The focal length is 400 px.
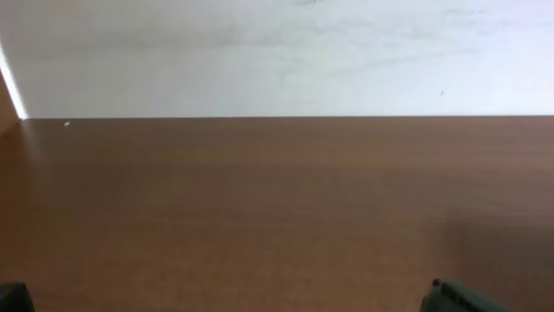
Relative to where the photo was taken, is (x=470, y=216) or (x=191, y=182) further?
(x=191, y=182)

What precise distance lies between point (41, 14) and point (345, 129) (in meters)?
0.50

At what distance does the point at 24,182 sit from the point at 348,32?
47.9 cm

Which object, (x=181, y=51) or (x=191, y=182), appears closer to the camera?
(x=191, y=182)

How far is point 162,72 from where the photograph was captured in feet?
2.04

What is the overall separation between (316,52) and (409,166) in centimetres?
21.0

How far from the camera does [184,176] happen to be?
1.612ft

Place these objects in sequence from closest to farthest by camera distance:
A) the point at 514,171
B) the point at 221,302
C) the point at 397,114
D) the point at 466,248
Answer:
the point at 221,302 → the point at 466,248 → the point at 514,171 → the point at 397,114

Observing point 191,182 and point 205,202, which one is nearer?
point 205,202

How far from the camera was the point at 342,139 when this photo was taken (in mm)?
563

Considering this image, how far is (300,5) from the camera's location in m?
0.56

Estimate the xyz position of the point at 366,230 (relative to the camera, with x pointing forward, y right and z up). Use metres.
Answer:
(0.390, 0.083, -0.071)

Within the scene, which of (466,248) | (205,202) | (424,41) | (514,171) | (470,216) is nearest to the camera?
(466,248)

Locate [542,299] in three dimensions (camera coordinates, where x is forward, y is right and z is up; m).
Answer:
(0.314, 0.194, -0.105)

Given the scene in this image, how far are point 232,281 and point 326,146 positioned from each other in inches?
10.31

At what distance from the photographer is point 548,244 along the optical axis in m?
0.37

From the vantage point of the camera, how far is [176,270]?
1.139 feet

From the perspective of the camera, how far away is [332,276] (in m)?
0.34

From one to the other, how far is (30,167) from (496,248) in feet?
1.84

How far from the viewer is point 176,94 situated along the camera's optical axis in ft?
2.09

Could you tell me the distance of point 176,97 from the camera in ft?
2.10

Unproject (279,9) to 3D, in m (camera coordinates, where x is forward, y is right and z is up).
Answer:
(0.562, 0.002, 0.203)

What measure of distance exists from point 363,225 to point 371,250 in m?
0.04
